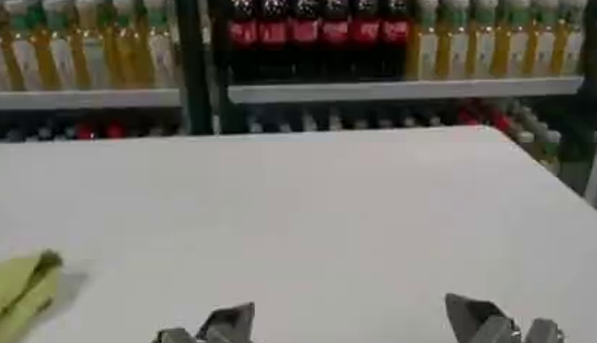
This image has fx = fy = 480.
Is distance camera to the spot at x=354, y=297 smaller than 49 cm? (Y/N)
Y

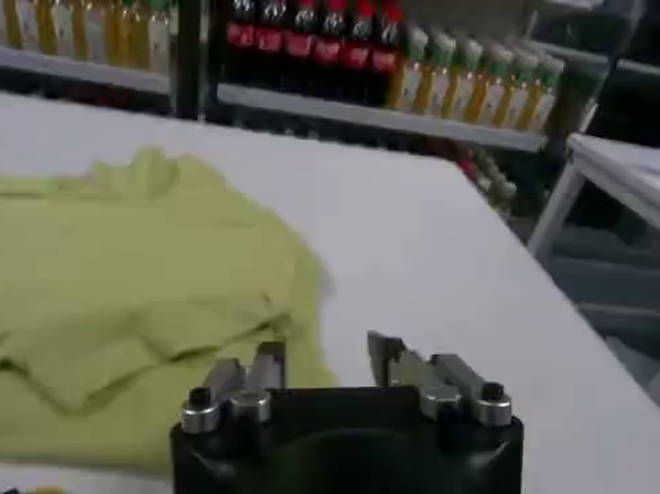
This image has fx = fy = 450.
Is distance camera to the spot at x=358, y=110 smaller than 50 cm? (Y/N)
N

